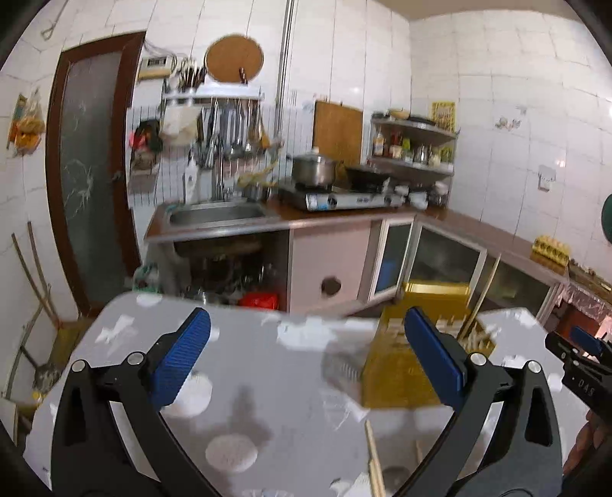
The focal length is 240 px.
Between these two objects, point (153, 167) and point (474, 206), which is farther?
point (474, 206)

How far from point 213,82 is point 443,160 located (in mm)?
1805

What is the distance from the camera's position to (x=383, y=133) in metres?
1.75

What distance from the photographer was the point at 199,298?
1.16 meters

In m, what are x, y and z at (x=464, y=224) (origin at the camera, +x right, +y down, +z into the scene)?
(1.044, -0.124, 1.305)

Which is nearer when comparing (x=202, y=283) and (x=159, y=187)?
(x=159, y=187)

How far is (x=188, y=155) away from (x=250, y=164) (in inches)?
15.47

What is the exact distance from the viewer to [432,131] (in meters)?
1.55

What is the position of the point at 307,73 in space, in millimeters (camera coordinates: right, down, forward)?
(12, -1176, 1333)

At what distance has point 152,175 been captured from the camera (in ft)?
3.70

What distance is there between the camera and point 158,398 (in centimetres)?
5.5

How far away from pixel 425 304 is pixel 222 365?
0.31 m

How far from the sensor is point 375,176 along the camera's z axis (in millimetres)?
1383

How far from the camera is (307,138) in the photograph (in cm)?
152.2

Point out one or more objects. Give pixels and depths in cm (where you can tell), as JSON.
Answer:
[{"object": "dark door", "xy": [92, 172]}, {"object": "grey patterned table", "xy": [268, 382], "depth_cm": 29.6}, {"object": "sink", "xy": [218, 214], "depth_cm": 106.8}, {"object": "yellow slotted utensil holder", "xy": [393, 376], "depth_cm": 23.1}]

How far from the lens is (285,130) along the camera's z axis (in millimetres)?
1425

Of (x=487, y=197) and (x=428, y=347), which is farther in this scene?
(x=487, y=197)

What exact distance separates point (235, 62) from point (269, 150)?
24.77 inches
